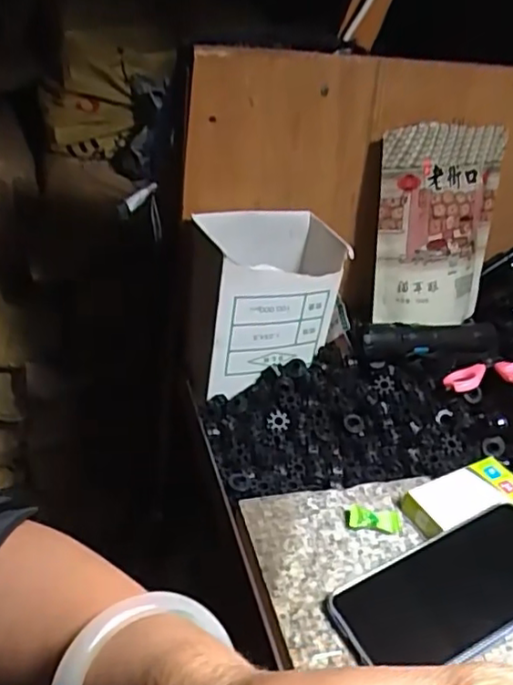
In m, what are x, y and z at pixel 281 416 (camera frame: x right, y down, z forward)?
(0.022, 0.066, 0.554)

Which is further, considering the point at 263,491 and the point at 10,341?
the point at 10,341

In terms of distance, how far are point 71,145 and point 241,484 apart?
707 mm

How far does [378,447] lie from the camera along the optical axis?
0.551 m

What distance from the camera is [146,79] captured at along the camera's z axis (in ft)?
3.110

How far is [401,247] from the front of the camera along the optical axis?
0.605m

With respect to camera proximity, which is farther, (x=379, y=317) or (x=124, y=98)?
(x=124, y=98)

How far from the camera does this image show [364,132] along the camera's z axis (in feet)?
1.921

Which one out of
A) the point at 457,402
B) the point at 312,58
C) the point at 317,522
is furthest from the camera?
the point at 457,402

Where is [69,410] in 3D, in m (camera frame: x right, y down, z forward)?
(-0.362, 0.133, 1.207)

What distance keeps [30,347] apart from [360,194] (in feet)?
2.397

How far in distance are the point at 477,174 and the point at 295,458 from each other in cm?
32.9

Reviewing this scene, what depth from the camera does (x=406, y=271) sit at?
61.0 cm

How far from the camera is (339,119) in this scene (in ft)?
1.863

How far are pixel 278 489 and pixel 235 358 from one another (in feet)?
0.429

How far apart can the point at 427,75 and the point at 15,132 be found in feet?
2.233

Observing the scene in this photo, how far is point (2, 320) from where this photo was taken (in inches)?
41.76

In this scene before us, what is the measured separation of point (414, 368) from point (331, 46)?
0.969 feet

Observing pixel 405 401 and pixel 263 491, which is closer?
pixel 263 491

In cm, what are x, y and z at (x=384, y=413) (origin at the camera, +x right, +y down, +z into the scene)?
(11.7, 6.6, 57.2)

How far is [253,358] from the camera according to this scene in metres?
0.572

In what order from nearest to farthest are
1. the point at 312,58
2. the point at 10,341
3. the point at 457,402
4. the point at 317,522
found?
the point at 317,522 → the point at 312,58 → the point at 457,402 → the point at 10,341

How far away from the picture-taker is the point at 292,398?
566mm
